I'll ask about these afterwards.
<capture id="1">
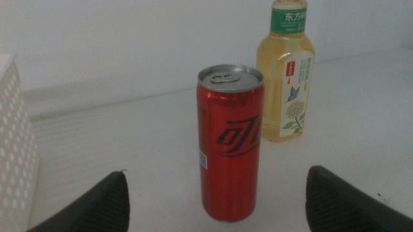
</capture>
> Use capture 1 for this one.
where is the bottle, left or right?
Right
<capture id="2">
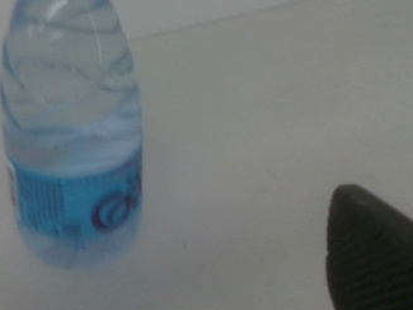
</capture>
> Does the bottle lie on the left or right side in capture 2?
Left
